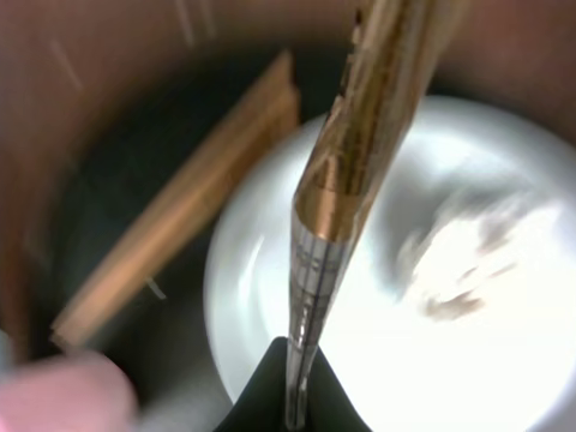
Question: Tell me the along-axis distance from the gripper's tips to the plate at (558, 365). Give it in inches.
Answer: The along-axis distance from the fingertips to the plate at (558, 365) works out to 1.7in.

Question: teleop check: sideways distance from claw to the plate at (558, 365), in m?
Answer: To line the gripper up with the plate at (558, 365), it needs to move 0.105m right.

